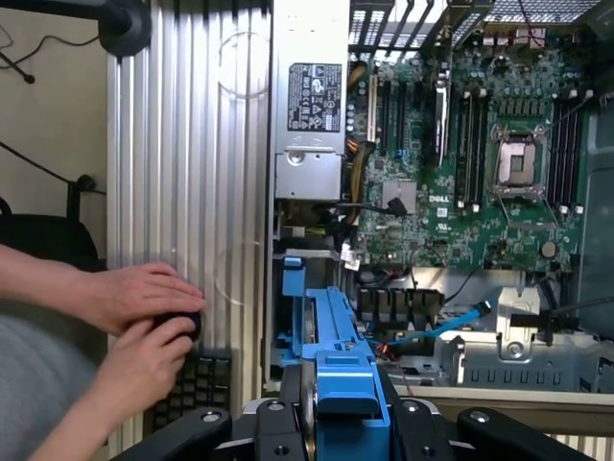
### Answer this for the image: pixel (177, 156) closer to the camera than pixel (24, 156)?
yes

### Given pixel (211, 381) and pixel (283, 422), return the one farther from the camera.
pixel (211, 381)

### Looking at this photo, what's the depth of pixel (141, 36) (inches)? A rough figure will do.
21

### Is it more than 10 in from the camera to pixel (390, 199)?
yes

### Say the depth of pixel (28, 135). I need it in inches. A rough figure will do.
56

